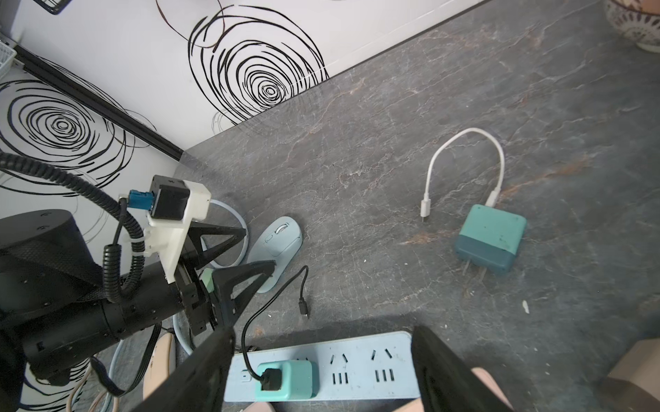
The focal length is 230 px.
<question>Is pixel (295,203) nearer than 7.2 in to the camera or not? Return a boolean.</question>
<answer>false</answer>
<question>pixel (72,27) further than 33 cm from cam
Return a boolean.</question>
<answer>true</answer>
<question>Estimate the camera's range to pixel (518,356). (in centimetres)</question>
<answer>I'd estimate 18.5 cm.</answer>
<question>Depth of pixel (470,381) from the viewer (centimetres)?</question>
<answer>It's 6.7 cm away.</answer>
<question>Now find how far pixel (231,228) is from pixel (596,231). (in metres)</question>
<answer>Approximately 0.379 m.</answer>
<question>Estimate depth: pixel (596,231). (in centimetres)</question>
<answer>Looks like 19.2 cm.</answer>
